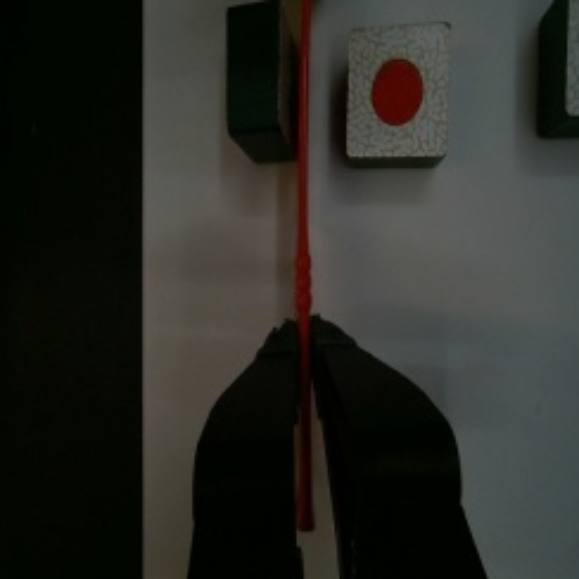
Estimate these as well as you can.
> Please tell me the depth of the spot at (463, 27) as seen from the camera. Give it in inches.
Approx. 5.8 inches
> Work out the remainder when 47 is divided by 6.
5
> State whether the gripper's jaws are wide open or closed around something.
Closed around a thin red stick
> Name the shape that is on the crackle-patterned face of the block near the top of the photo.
A red oval
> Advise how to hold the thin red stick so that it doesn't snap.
Grip it gently and avoid bending it
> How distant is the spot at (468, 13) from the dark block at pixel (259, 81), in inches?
Approx. 3.5 inches
